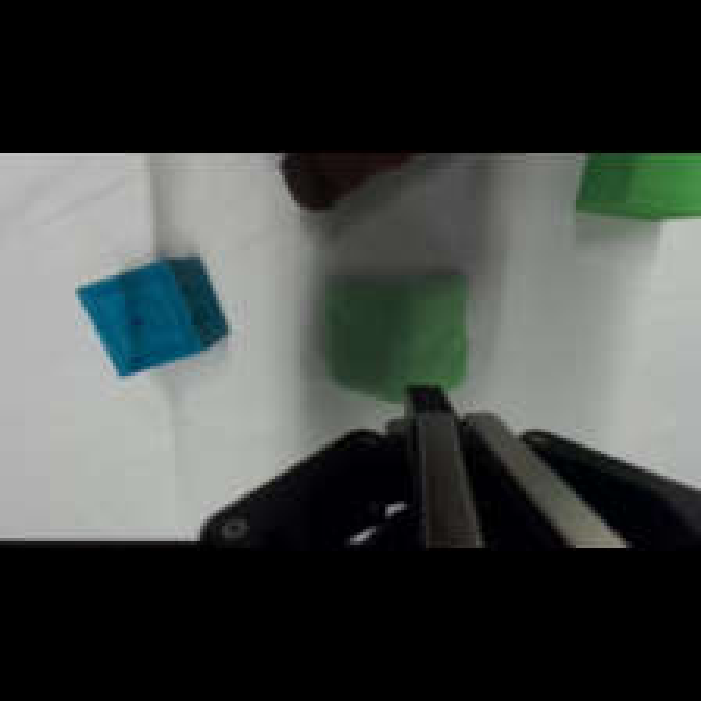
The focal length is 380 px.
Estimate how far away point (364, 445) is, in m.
0.108
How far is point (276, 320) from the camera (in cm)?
27.4
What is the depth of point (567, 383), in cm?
29.1
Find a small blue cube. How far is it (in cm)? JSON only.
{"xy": [164, 311], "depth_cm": 22.3}
